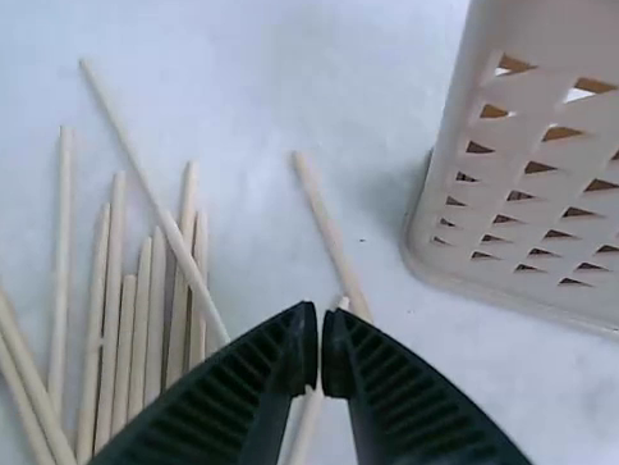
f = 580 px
### What's the depth to the spot at (x=366, y=110)? Tell me briefly.
Around 276 mm.

### Tell which is farther away: the spot at (x=585, y=433) or the spot at (x=42, y=8). Answer in a sentence.
The spot at (x=42, y=8) lies farther out.

### Estimate the real-world distance between the spot at (x=549, y=282) and the spot at (x=366, y=110). Answer in a sentence.
That's roughly 121 mm.

### Can you measure the spot at (x=592, y=384) to the spot at (x=42, y=8)? Tell me briefly.
approx 317 mm

